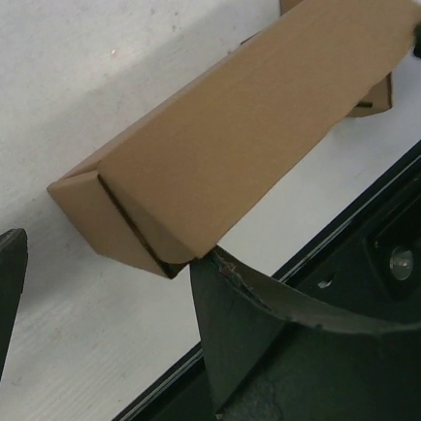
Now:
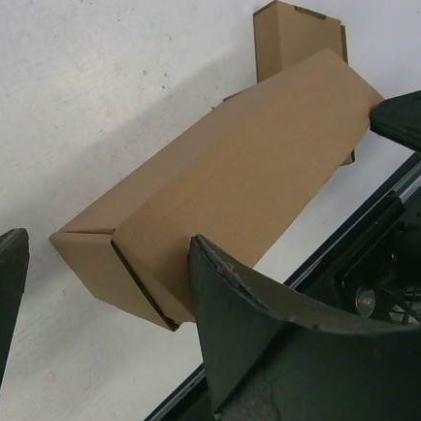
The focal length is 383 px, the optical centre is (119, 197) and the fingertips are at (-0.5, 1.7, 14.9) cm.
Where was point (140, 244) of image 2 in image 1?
[128, 175]
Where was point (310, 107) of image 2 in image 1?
[336, 28]
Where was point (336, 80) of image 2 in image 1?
out of view
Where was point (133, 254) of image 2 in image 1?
[121, 187]
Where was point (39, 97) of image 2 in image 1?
[36, 38]
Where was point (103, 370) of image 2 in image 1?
[110, 327]
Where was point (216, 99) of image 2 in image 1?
[234, 42]
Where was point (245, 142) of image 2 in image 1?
[258, 68]
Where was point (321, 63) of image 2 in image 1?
out of view
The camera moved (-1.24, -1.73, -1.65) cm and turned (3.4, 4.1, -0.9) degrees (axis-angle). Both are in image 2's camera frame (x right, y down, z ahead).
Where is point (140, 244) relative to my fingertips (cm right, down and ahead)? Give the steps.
Same point in image 1: (128, 175)
Lens distortion: small
Corrected for the turn = (128, 175) rotated by (-3.4, -4.1, 0.9) degrees = (101, 198)
Shift in y = 198 − 244 = -46 px
Pixels from centre = 198 − 197 = 1 px
Depth = (focal length × move down − pixels from centre × move ahead) ÷ shift = (383 × (-1.73) − 1 × (-1.65)) ÷ (-46) = (-662.59 − (-1.65)) ÷ (-46) = -660.94 ÷ (-46) = 14.4 cm
Right of the camera = (x − centre x) × depth ÷ focal length = (140 − 119) × 14.4 ÷ 383 = 0.8 cm
Down from the camera = (y − centre y) × depth ÷ focal length = (244 − 197) × 14.4 ÷ 383 = 1.8 cm
From the fingertips = (right, down, depth) − fingertips = (0.8, 1.8, 14.4) − (-0.5, 1.7, 14.9) = (1.3, 0.1, -0.5) cm
Would closing now pinch that exact spot? yes
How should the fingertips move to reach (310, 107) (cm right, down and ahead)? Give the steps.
Same point in image 1: (336, 28)
Lens distortion: small
Corrected for the turn = (336, 28) rotated by (-3.4, -4.1, 0.9) degrees = (299, 63)
Shift in y = 63 − 107 = -44 px
Pixels from centre = 63 − 197 = -134 px
Depth = (focal length × move down − pixels from centre × move ahead) ÷ shift = (383 × (-1.73) − (-134) × (-1.65)) ÷ (-44) = (-662.59 − 221.1) ÷ (-44) = -883.69 ÷ (-44) = 20.1 cm
Right of the camera ≈ 10.2 cm
Down from the camera ≈ -4.8 cm
From the fingertips = (right, down, depth) − fingertips = (10.2, -4.8, 20.1) − (-0.5, 1.7, 14.9) = (10.7, -6.5, 5.2) cm
Would closing now pinch that exact spot? no
